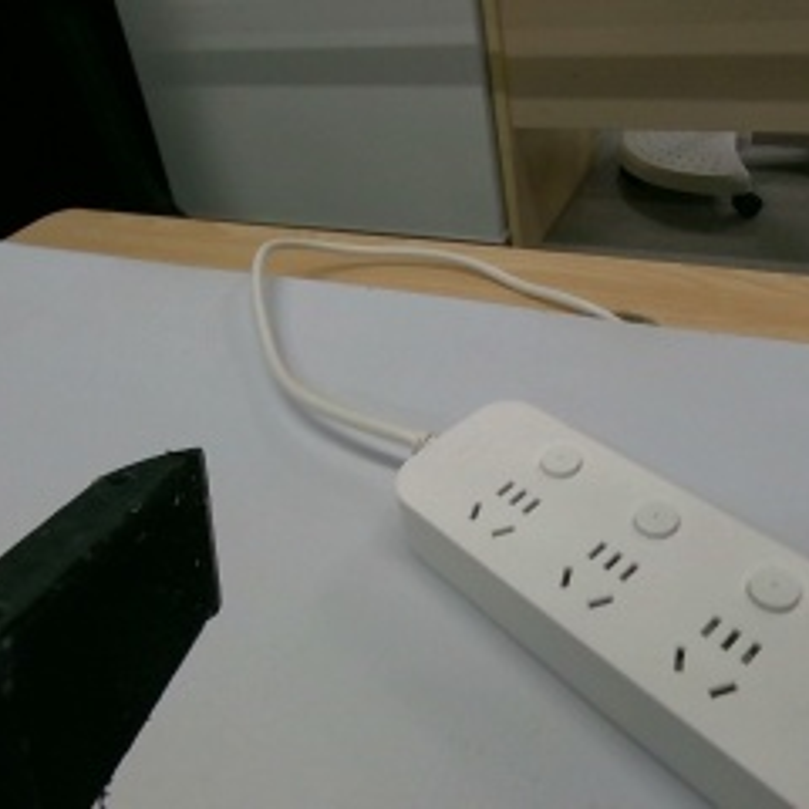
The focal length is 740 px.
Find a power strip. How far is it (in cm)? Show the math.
Position in the image: (733, 652)
Endpoints: (638, 737), (791, 552)
Size in pixels = sqrt((791 - 638)^2 + (737 - 552)^2) = 240 px
Actual size ≈ 7.2 cm
Distance from the camera = focal length * actual size / size in pixels = 740 * 7.2 / 240 = 22.2 cm
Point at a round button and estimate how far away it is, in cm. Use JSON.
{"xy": [773, 588], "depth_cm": 21.4}
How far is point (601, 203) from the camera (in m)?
1.75
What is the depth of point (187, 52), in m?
1.54
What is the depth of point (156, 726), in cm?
24.1
